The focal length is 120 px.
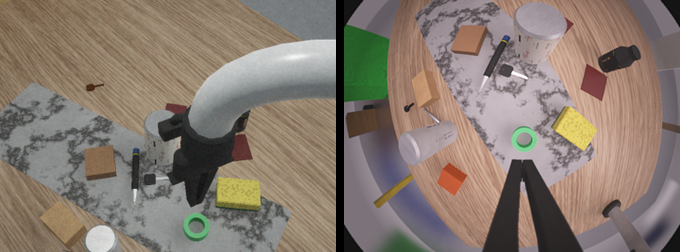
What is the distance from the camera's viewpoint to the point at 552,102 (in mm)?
236

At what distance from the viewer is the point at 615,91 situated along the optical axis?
0.223 m

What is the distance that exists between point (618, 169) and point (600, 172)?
90 mm

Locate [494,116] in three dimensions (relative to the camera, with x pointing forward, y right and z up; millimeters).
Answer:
(246, -37, 20)

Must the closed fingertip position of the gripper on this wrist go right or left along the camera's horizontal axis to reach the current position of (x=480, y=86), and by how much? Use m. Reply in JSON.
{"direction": "left", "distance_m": 0.072}

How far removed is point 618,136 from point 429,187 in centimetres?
59.8

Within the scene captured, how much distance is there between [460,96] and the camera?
241mm

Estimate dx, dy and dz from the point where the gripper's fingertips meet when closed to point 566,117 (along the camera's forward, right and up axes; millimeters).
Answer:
(86, 91, 58)

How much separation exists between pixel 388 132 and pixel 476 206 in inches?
85.83

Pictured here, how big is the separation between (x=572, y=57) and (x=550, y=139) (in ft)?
0.638

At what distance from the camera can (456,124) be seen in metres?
0.255

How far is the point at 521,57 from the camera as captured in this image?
0.207m

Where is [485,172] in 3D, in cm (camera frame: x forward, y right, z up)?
(27.3, -6.4, -11.2)

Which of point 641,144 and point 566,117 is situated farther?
point 641,144

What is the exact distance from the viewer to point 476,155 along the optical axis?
0.266m

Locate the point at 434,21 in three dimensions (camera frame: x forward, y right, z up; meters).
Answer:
(0.203, -0.225, 0.301)

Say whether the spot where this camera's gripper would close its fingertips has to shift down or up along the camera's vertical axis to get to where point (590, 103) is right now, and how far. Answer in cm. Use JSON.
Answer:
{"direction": "up", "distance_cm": 9.4}

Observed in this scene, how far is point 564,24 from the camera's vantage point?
0.109m

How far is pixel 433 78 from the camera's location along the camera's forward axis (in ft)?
0.766

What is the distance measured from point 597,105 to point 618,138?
0.127 m

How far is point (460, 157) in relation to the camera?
0.883 feet

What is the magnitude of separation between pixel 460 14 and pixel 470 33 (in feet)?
0.356

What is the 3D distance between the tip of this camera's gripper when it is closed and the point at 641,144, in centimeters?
45.6

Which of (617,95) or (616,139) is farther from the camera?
(616,139)
